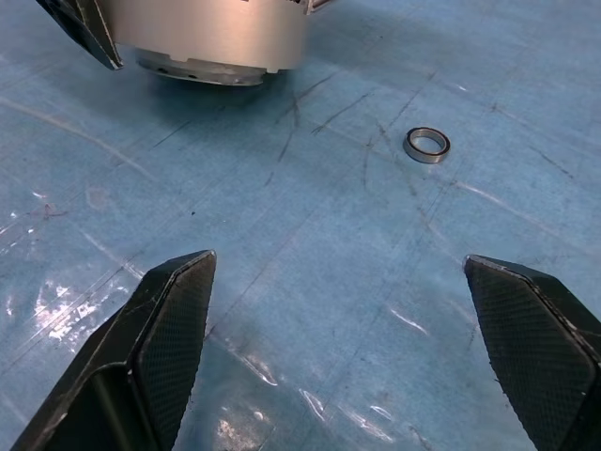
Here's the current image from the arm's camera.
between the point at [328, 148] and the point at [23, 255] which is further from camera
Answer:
The point at [328, 148]
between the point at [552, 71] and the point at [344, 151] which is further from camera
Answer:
The point at [552, 71]
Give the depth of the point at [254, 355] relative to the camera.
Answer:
10.7 cm
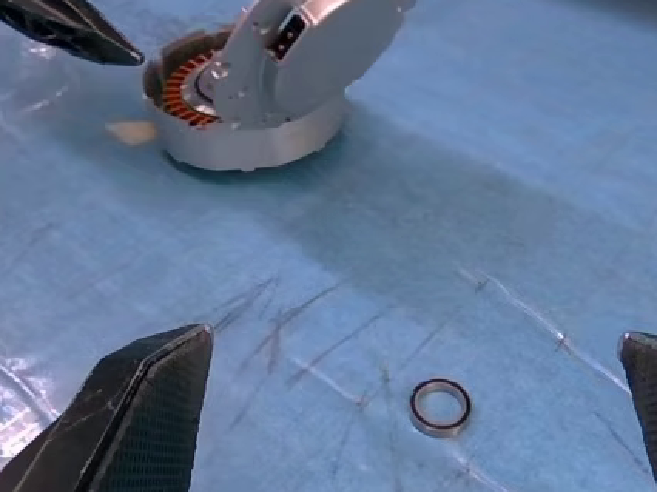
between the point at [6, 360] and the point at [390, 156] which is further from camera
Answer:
The point at [390, 156]
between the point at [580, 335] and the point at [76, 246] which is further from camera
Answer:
The point at [76, 246]
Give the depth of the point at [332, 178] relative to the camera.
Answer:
28.1 cm
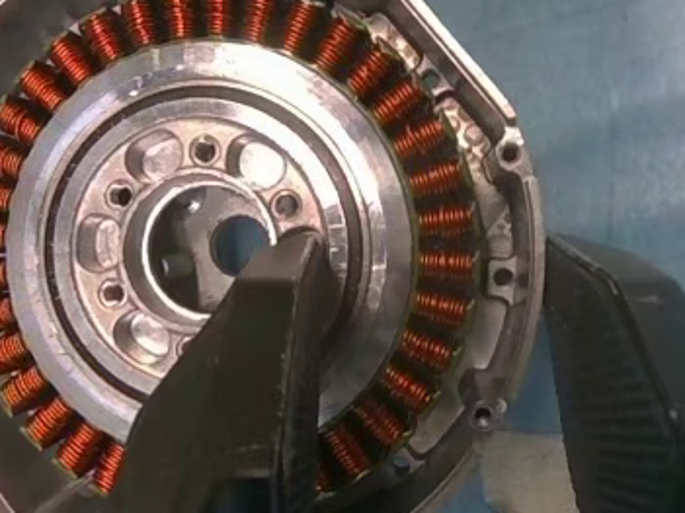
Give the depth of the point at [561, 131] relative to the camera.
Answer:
11.0 cm
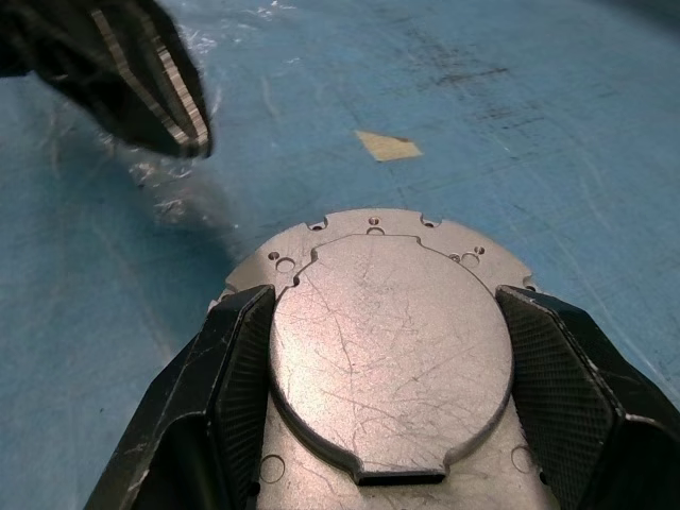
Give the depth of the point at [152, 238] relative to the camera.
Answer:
15.9 cm
